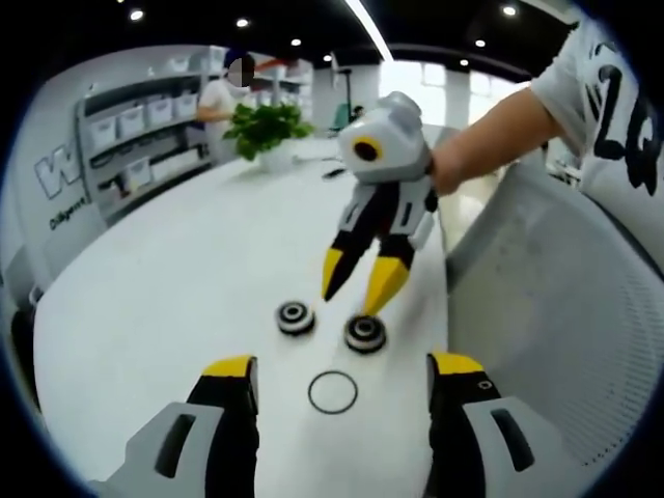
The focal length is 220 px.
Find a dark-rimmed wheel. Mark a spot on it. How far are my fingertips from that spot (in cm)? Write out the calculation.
Where the fingertips would meet: pixel (345, 358), depth ≈ 11.6 cm
Dark-rimmed wheel: pixel (365, 334), depth ≈ 20.3 cm
Ahead = object depth − fingertip depth = 20.3 − 11.6 = 8.7 cm
Right of the fingertips ≈ 2.2 cm
Down from the fingertips ≈ 1.8 cm
Distance = √(ahead² + right² + down²) = √(8.7² + 2.2² + 1.8²) = 9.2 cm
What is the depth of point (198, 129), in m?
2.122
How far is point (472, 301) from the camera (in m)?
0.261
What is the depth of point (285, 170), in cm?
83.2
